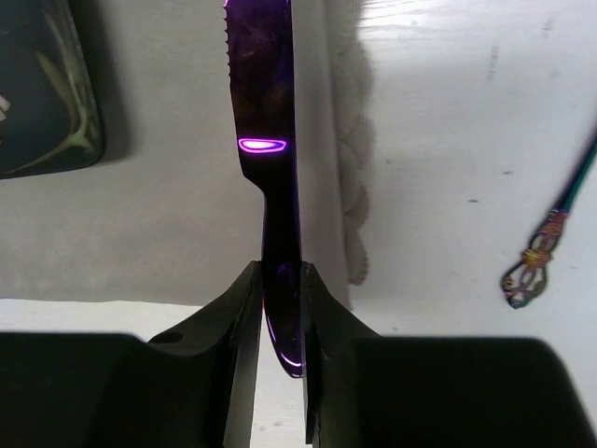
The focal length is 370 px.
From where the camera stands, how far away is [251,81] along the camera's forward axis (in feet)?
0.361

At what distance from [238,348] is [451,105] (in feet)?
0.530

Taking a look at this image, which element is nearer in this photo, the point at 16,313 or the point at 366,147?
the point at 366,147

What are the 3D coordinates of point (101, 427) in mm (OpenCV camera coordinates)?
(-17, 17, 31)

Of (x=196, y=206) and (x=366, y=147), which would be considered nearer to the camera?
(x=366, y=147)

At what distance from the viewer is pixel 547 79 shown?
0.555 feet

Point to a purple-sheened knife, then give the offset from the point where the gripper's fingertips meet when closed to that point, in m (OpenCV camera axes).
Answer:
(261, 112), offset (-0.005, -0.053, -0.035)

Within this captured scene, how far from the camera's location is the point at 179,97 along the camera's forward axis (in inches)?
7.46

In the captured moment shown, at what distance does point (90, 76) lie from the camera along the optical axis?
190 millimetres

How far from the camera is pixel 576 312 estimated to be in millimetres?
220

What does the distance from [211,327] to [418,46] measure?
15.9 centimetres

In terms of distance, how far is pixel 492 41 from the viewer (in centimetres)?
16.6

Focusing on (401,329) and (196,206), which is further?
(401,329)

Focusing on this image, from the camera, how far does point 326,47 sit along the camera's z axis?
17.3 cm

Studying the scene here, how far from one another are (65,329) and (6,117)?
170 mm

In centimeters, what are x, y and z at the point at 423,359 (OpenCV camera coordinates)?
(1.1, 1.2, 3.2)

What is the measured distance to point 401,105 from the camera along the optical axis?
0.600ft

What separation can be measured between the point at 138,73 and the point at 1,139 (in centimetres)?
9.1
